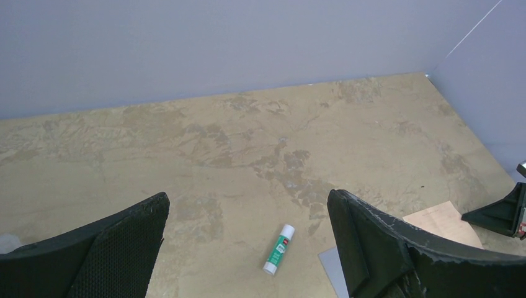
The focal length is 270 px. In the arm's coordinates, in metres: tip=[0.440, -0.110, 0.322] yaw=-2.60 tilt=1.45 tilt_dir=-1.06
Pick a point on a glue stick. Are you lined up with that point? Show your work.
Glue stick: pixel (287, 232)
Where the gripper would land, going straight down: (219, 282)
Offset right in the picture ≈ 0.102 m
Offset up in the picture ≈ 0.075 m
Picture right, in the arm's axes = (cos(yaw), sin(yaw)) = (cos(-2.60), sin(-2.60)) = (-0.857, -0.516)
Picture up, in the arm's axes = (-sin(yaw), cos(yaw)) = (0.516, -0.857)
Move = offset right · picture right + offset up · picture up = 0.102 · (-0.857, -0.516) + 0.075 · (0.516, -0.857) = (-0.049, -0.117) m
Target = tip + move = (0.440, -0.110) + (-0.049, -0.117) = (0.391, -0.227) m
Length of the move = √((-0.049)² + (-0.117)²) = 0.127 m
Lined up (within 0.02 m)? 0.127 ≥ 0.02, so no
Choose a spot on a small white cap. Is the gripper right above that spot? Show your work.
Small white cap: pixel (269, 268)
Where the gripper would land, going straight down: (219, 282)
Offset right in the picture ≈ 0.072 m
Offset up in the picture ≈ 0.019 m
Picture right, in the arm's axes = (cos(yaw), sin(yaw)) = (cos(-2.60), sin(-2.60)) = (-0.857, -0.516)
Picture up, in the arm's axes = (-sin(yaw), cos(yaw)) = (0.516, -0.857)
Move = offset right · picture right + offset up · picture up = 0.072 · (-0.857, -0.516) + 0.019 · (0.516, -0.857) = (-0.052, -0.053) m
Target = tip + move = (0.440, -0.110) + (-0.052, -0.053) = (0.388, -0.163) m
Length of the move = √((-0.052)² + (-0.053)²) = 0.074 m
Lined up (within 0.02 m)? 0.074 ≥ 0.02, so no
